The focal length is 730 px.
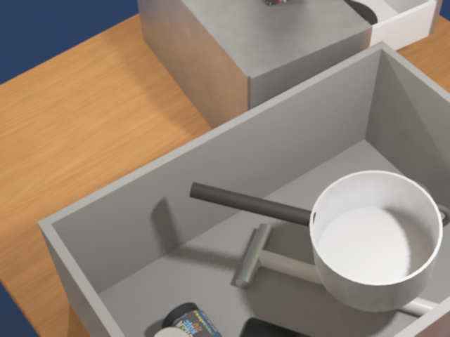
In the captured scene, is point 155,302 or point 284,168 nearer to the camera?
point 155,302

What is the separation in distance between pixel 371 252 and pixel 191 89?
49.5cm

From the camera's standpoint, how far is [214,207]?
45.84 inches

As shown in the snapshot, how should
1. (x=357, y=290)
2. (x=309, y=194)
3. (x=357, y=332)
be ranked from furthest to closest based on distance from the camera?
(x=309, y=194) → (x=357, y=332) → (x=357, y=290)

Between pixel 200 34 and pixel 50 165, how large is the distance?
36.0cm

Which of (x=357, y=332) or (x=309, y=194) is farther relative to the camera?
(x=309, y=194)

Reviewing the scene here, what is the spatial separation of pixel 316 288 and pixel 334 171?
236 millimetres

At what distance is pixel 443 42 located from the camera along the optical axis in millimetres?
1475

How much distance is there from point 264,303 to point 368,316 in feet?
0.52

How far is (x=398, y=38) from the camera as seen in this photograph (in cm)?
125.6

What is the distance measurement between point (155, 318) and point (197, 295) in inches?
2.88

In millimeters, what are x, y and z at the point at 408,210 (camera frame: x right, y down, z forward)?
(261, 61, 1041)

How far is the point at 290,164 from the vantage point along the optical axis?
121.6cm

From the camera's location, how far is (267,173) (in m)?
1.19

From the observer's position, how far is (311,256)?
116.2 centimetres

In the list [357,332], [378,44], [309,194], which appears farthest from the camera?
[309,194]

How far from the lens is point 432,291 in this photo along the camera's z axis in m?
1.12

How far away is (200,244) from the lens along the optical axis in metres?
1.18

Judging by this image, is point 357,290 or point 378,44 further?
point 378,44

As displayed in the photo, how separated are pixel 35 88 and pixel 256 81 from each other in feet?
1.74

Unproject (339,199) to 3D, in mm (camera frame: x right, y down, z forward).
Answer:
(163, 43, 1036)

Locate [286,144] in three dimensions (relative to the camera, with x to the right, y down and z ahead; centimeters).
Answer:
(9.8, -3.8, 116.8)

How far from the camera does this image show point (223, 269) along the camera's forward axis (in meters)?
1.15
